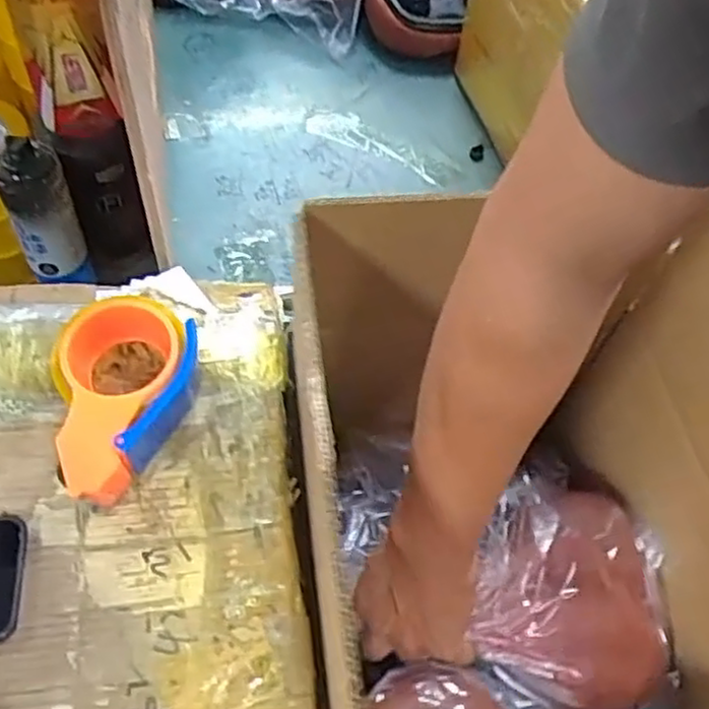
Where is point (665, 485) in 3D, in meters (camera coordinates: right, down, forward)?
(0.243, 0.102, 0.594)

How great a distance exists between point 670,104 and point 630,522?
466mm

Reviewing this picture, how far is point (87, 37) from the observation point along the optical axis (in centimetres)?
55.3

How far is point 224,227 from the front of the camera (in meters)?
0.774

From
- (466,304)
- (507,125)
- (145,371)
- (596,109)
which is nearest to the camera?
(596,109)

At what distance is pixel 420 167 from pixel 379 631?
499 mm

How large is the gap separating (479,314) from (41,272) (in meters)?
0.449

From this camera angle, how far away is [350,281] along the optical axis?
2.103 feet

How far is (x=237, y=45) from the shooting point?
3.081 ft

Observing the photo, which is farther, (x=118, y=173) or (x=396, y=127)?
(x=396, y=127)

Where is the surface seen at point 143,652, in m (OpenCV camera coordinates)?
(-0.134, 0.190, 0.482)

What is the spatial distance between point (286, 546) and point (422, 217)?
0.802ft

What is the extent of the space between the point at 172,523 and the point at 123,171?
12.23 inches

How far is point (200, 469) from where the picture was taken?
1.783 feet

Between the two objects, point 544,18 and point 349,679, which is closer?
point 349,679

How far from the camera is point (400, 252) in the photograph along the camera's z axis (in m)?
0.547

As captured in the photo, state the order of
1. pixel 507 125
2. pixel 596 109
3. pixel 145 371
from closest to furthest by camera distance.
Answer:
pixel 596 109, pixel 145 371, pixel 507 125

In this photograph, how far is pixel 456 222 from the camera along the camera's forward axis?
529 millimetres

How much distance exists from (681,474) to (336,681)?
0.307m

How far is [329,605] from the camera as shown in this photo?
605 millimetres

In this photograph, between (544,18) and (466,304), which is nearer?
(466,304)

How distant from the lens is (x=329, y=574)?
0.612 metres

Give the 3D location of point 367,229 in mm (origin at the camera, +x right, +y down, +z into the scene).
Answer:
(9, -88, 527)
